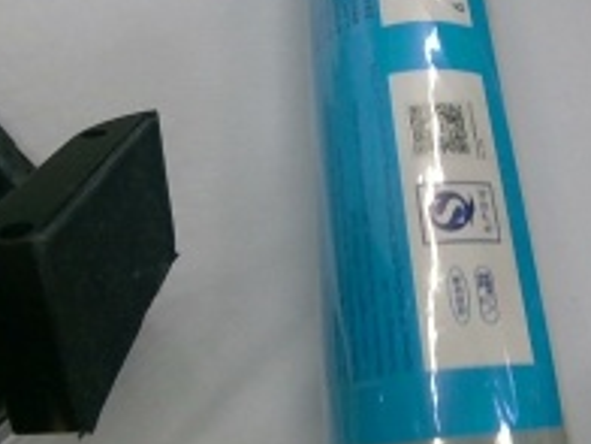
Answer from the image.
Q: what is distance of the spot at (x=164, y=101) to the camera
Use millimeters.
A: 229 millimeters
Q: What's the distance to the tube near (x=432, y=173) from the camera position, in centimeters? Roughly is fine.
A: 16 centimeters
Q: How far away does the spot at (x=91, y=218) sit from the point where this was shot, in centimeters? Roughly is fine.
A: 8 centimeters
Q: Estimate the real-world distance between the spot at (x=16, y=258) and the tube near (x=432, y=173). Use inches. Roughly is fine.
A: 4 inches
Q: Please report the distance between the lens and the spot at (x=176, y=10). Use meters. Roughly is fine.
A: 0.24 meters
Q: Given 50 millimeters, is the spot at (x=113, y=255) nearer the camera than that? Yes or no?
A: No
